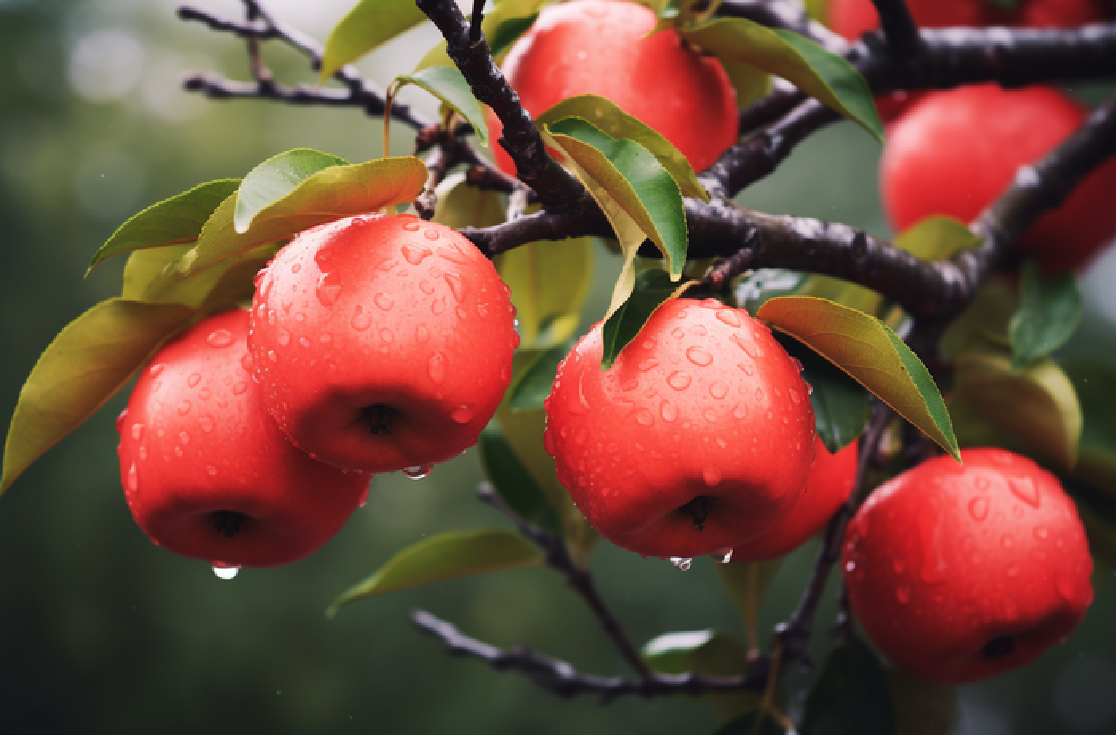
Operator: Please report the distance between the lens and the red apple at (383, 343). Reply in plain English.
Robot: I'd say 11.7 inches.
Operator: Looking at this photo, what's the depth of the point at (598, 26)? Reply in plain English.
Robot: Roughly 16.4 inches.
Operator: What's the distance to the green leaf at (305, 206) from the camera position? Reply in plain English.
Robot: 11.9 inches or so.
Operator: how far is it the red apple at (383, 343) to the green leaf at (305, 206)
Reply in plain English.
Robot: About 1.8 inches, straight-line.
Operator: From the camera's point of view, is the point at (246, 431) or the point at (968, 534) farther away? Reply in plain English.
Robot: The point at (968, 534), I'd say.
Operator: What distance separates the point at (246, 431) from the point at (965, 585)? Reply in plain English.
Robot: Roughly 10.9 inches in a straight line.
Operator: Say the depth of the point at (965, 585). Reply in plain English.
Robot: It's about 16.1 inches away.
Operator: How far does the point at (598, 26) sit from the point at (968, 534)? Reply in plain English.
Robot: Straight line: 9.8 inches.
